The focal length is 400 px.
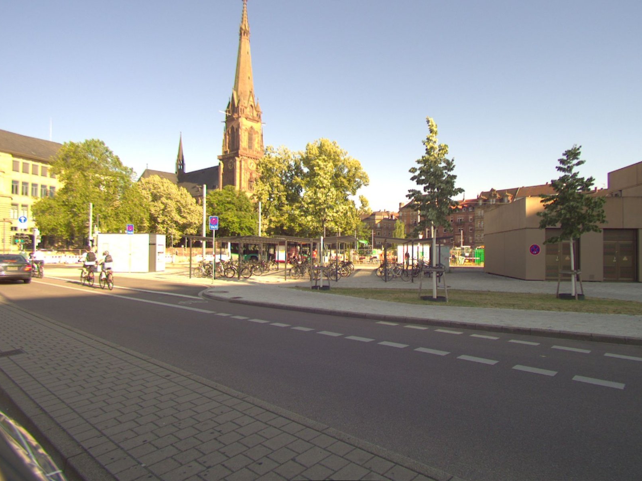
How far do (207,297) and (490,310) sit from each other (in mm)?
8962

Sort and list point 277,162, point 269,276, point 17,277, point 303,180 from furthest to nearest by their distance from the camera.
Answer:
1. point 277,162
2. point 303,180
3. point 269,276
4. point 17,277

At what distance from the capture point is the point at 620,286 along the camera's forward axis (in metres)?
18.6

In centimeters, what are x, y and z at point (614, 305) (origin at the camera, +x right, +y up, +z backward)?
(963, -206, -1268)

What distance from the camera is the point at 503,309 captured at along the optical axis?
35.3 feet

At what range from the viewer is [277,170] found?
2800 inches

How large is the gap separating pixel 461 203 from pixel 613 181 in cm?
2338

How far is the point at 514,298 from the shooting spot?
15879 mm

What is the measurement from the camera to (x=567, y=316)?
30.4 feet

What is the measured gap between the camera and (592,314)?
9921mm

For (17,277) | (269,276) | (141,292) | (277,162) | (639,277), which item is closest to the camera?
(141,292)

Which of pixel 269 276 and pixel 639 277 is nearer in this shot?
pixel 639 277

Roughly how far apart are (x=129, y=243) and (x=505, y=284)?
2545cm

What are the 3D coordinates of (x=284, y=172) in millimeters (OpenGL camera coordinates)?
(-6615, 12328, -74530)

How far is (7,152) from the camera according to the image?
2991 inches

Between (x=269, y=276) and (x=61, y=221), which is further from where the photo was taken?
(x=61, y=221)

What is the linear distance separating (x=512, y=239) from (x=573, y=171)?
378 inches

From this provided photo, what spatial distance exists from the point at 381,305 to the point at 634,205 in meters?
18.3

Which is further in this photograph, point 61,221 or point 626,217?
point 61,221

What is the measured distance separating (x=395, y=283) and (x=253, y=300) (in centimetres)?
1118

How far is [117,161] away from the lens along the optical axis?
242 feet

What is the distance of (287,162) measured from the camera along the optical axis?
73.5m

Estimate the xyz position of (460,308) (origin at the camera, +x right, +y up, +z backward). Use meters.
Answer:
(3.83, -1.81, -10.81)
